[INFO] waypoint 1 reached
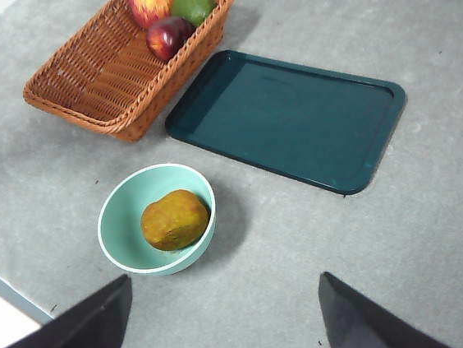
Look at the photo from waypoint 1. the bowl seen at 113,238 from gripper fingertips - 27.7 cm
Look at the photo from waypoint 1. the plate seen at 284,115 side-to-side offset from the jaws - 7.3 cm to the right
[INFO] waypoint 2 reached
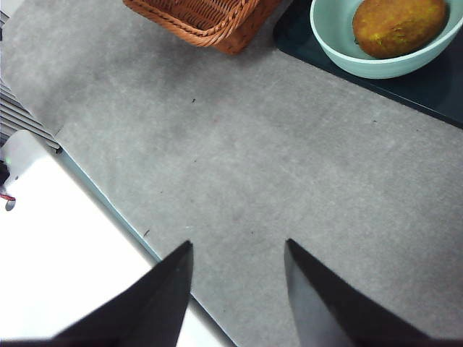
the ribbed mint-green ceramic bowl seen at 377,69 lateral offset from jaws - 11.0 cm to the right
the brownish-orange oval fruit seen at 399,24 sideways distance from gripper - 12.9 cm to the right
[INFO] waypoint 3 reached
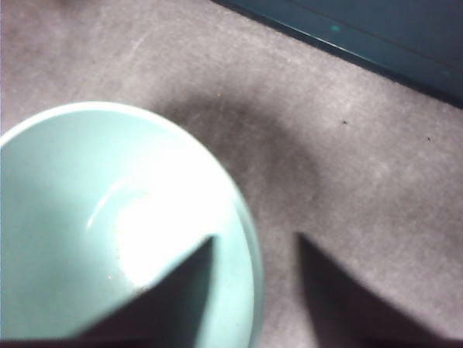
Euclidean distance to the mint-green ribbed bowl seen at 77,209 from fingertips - 9.2 cm
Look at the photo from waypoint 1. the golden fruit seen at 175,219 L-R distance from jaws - 5.0 cm to the left
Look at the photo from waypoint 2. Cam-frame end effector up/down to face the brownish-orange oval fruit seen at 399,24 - Up
